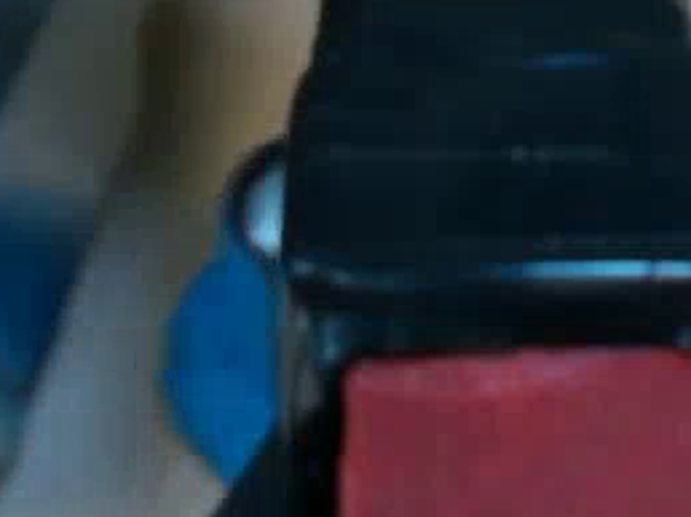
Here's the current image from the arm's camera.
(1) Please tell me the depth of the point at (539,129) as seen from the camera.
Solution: I'd say 0.094 m.
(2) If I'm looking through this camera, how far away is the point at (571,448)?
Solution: Around 0.086 m.
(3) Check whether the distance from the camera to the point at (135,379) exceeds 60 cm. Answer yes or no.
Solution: no
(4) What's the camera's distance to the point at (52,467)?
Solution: Roughly 0.275 m from the viewpoint.
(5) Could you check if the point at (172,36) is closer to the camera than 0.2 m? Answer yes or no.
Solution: no
